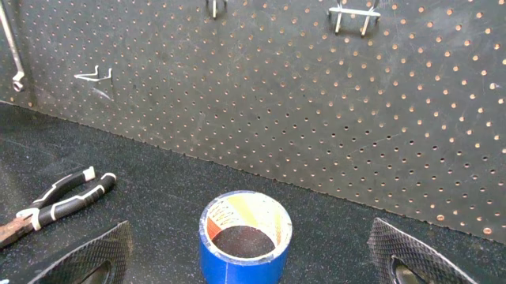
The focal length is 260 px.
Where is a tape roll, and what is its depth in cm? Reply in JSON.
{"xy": [239, 208], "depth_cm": 29.1}
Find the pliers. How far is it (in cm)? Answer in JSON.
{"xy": [46, 210], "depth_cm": 28.1}
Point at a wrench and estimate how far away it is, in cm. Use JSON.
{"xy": [18, 86], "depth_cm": 49.4}
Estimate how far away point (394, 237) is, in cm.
8.3
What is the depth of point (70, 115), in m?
0.489
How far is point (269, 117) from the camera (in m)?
0.363
